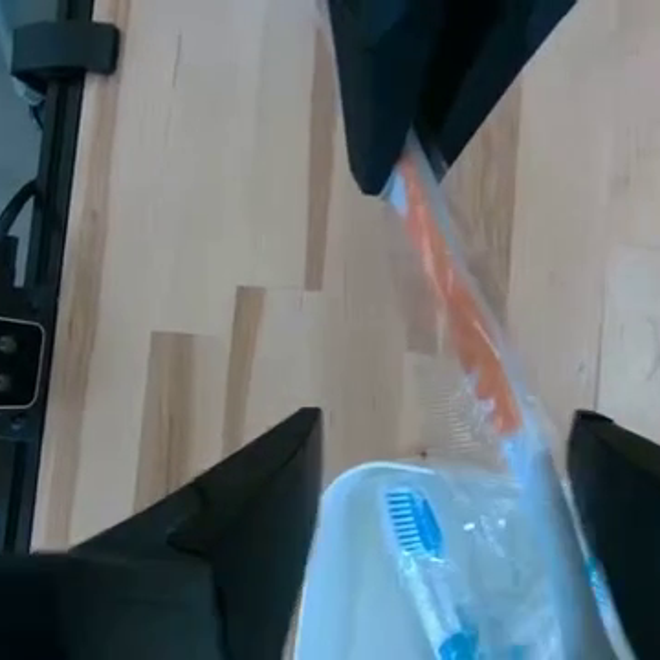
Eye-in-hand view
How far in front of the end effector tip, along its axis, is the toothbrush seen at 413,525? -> Measured along the approach axis, the fingertips are short of the toothbrush seen at 413,525 by 3.6 inches.
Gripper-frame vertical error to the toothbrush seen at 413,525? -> In the eye-in-hand camera, the up/down gap between the gripper's aim and the toothbrush seen at 413,525 is 3.7 inches down.
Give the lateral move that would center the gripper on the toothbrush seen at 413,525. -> To be in line with the toothbrush seen at 413,525, the fingertips should slide 0.1 inches to the left.
